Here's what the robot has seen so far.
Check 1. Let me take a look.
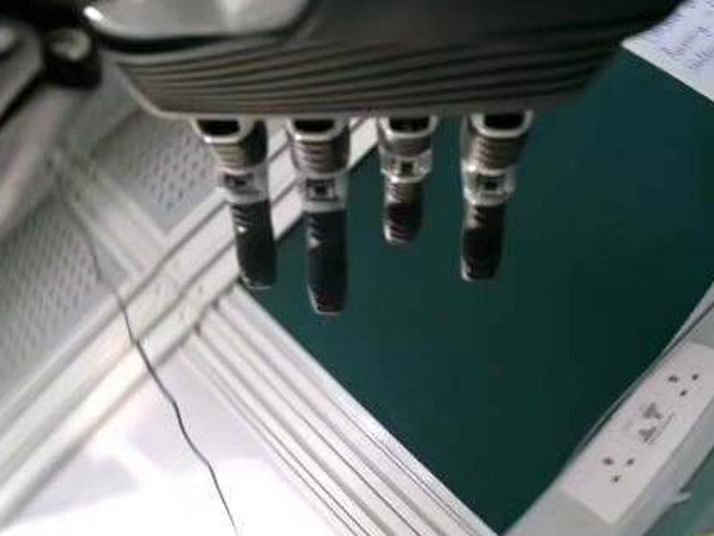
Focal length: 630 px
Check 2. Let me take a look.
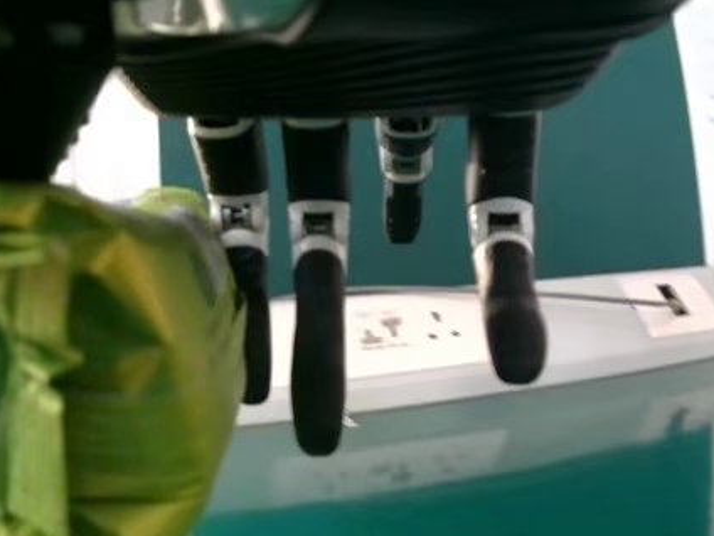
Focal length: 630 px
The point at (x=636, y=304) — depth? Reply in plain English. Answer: The camera sees the point at (x=636, y=304) at a depth of 62.3 cm.
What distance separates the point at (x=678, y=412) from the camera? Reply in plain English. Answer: The picture puts the point at (x=678, y=412) at a depth of 47.5 cm.
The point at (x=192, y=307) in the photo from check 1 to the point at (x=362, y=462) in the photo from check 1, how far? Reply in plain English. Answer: From the point at (x=192, y=307) in the photo from check 1 to the point at (x=362, y=462) in the photo from check 1 it is 30.9 cm.
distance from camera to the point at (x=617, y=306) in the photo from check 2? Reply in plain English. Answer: The distance between the lens and the point at (x=617, y=306) in the photo from check 2 is 62.0 cm.
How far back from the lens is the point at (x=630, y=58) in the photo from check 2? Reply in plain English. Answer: The point at (x=630, y=58) in the photo from check 2 sits 70.6 cm from the camera.
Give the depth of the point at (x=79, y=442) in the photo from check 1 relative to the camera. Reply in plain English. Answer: Along the camera's viewing axis, the point at (x=79, y=442) in the photo from check 1 is 78.0 cm out.
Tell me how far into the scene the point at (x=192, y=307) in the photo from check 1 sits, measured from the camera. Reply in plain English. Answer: Looking through the camera, the point at (x=192, y=307) in the photo from check 1 is about 83.3 cm away.
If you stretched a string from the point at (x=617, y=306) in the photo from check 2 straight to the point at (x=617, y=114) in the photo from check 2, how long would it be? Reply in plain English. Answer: The vector from the point at (x=617, y=306) in the photo from check 2 to the point at (x=617, y=114) in the photo from check 2 has a length of 23.7 cm.
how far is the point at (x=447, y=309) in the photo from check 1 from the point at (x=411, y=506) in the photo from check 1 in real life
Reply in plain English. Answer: The actual distance between the point at (x=411, y=506) in the photo from check 1 and the point at (x=447, y=309) in the photo from check 1 is close to 23.8 cm.
